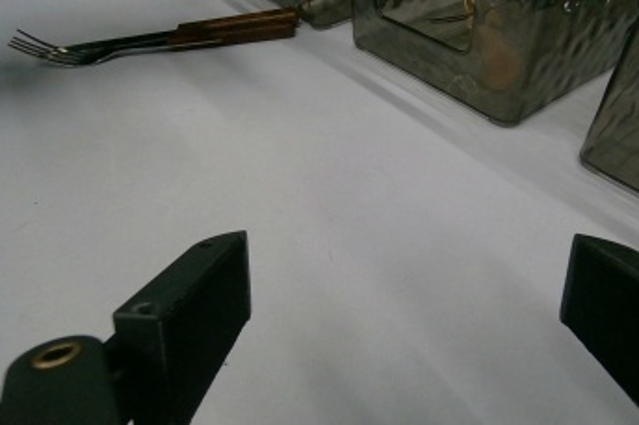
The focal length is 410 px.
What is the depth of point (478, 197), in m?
0.19
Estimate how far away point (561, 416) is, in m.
0.13
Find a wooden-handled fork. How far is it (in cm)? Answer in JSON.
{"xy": [147, 38], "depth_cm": 31.9}
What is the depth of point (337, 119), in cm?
24.3
